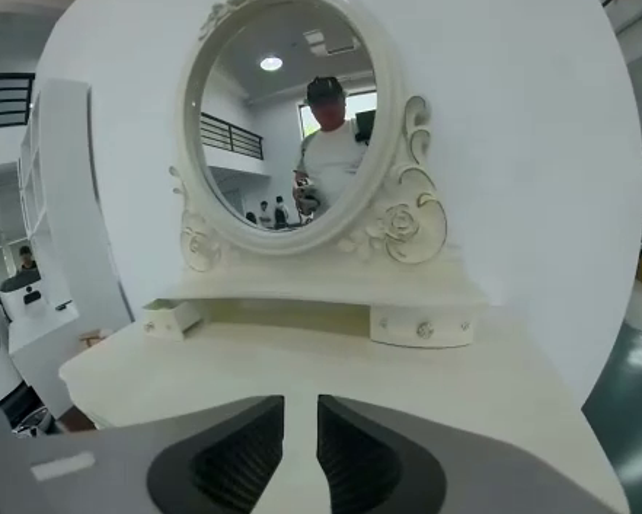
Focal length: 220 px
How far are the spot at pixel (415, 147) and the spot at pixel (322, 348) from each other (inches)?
Estimated: 15.8 inches.
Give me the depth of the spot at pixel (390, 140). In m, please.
It's 0.382 metres away.
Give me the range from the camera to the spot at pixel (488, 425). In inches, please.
Depth: 6.9 inches.
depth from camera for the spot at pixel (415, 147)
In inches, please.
Depth: 15.1 inches.
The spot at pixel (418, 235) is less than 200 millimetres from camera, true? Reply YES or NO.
NO
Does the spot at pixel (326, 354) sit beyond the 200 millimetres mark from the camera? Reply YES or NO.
YES
